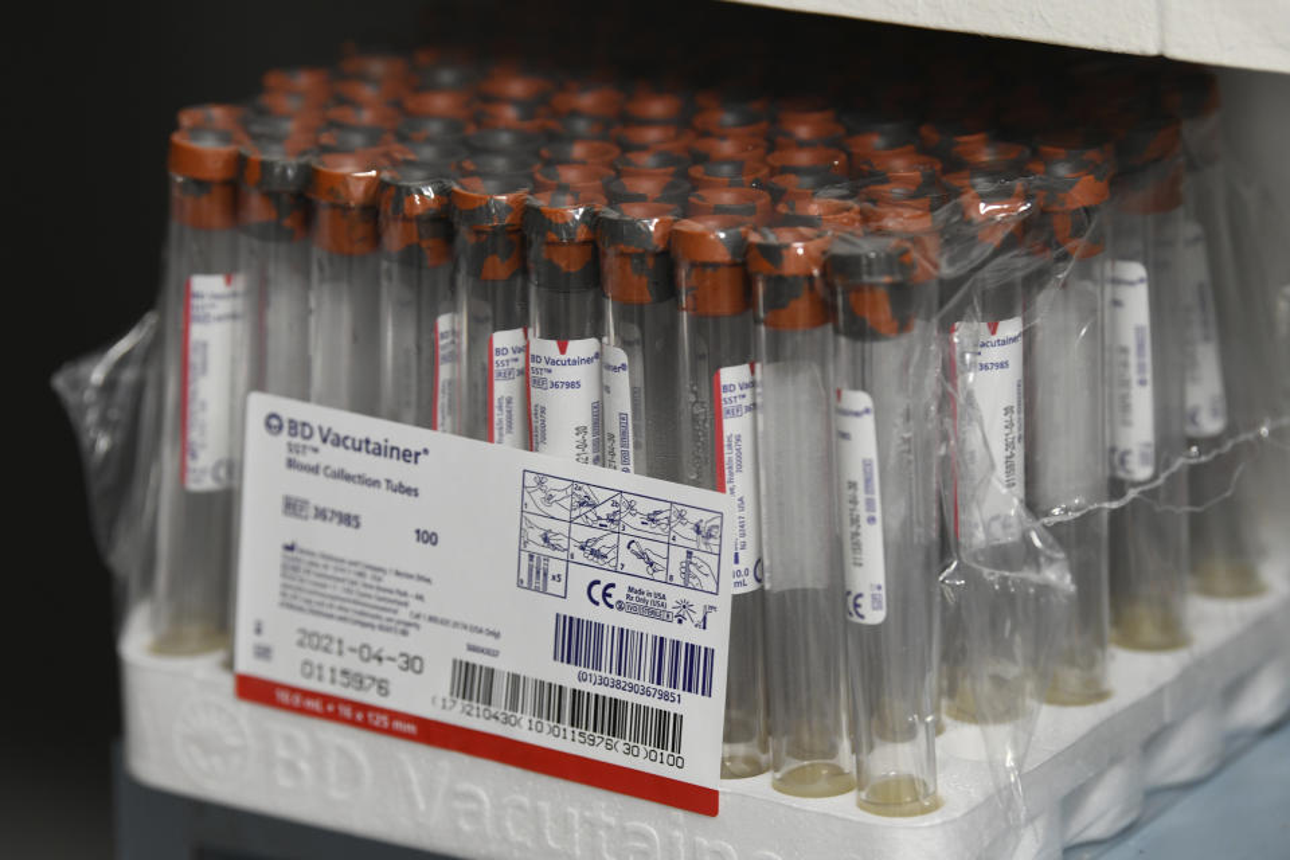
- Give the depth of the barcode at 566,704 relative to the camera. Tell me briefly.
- The barcode at 566,704 lies at roughly 0.512 m from the camera.
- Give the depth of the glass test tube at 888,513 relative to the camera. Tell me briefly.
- The glass test tube at 888,513 lies at roughly 0.489 m from the camera.
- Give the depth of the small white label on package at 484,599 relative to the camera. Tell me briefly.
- The small white label on package at 484,599 lies at roughly 0.517 m from the camera.
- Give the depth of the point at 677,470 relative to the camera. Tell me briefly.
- The point at 677,470 lies at roughly 0.505 m from the camera.
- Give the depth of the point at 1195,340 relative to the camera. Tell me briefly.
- The point at 1195,340 lies at roughly 0.550 m from the camera.
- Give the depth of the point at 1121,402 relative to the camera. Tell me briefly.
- The point at 1121,402 lies at roughly 0.530 m from the camera.
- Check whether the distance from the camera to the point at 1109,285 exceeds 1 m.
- No.
